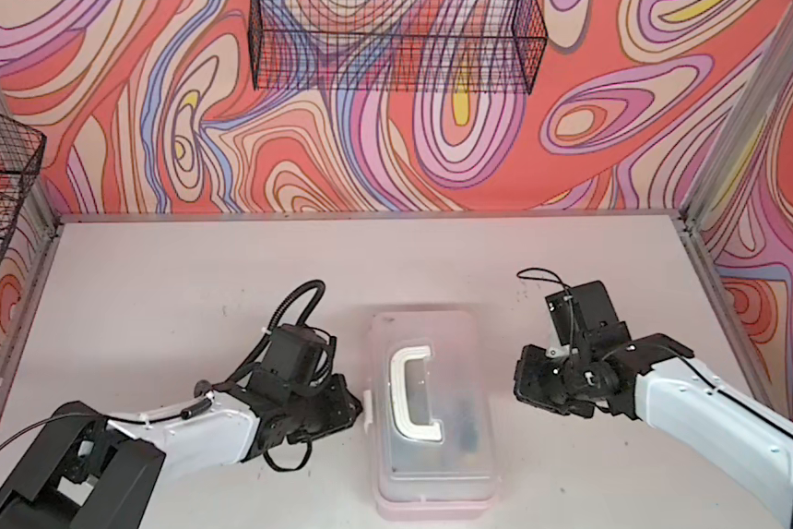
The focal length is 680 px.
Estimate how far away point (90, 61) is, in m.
1.042
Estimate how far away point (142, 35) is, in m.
1.017
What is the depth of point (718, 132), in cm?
116.0
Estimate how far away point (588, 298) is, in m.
0.710
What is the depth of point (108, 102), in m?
1.100
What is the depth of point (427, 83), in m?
1.090
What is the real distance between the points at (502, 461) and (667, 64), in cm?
67.2
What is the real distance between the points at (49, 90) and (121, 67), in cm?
12.8
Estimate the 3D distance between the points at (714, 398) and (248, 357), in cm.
47.1
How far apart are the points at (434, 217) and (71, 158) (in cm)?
66.1
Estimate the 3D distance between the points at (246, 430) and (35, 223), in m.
0.783
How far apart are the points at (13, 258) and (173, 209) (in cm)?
28.7
